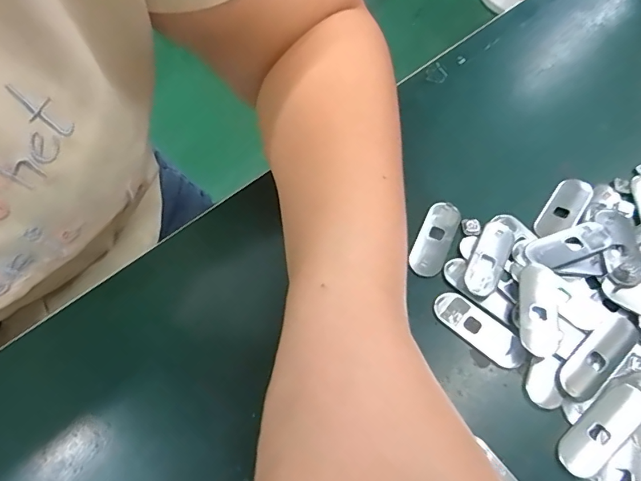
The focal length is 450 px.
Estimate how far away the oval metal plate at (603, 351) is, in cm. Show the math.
Edges: (629, 320), (566, 394)
Real size ≈ 4.8 cm
Apparent size = √((629 - 566)² + (394 - 320)²) = 97 px
Depth = focal length · real size / apparent size = 450 · 4.8 / 97 = 22.3 cm
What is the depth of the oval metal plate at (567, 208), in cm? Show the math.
Edges: (578, 179), (541, 237)
Real size ≈ 4.1 cm
Apparent size = √((578 - 541)² + (237 - 179)²) = 69 px
Depth = focal length · real size / apparent size = 450 · 4.1 / 69 = 26.7 cm
